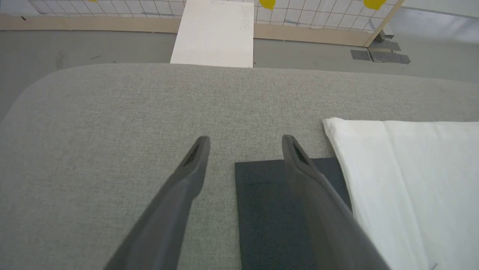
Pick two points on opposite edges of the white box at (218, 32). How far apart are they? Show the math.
True size ≈ 20.5 cm
Endpoints: (178, 30), (253, 35)
Apparent size = √((253 - 178)² + (35 - 30)²) = 75 px
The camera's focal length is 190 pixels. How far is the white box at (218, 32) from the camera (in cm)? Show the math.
Distance from the camera = focal length × true size / apparent size = 190 × 20.5 / 75 = 51.9 cm
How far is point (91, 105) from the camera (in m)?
0.182
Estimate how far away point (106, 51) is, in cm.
64.5
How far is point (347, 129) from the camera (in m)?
0.166
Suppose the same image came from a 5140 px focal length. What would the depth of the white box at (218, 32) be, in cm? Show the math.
Distance from the camera = focal length × true size / apparent size = 5140 × 20.5 / 75 = 1404.9 cm
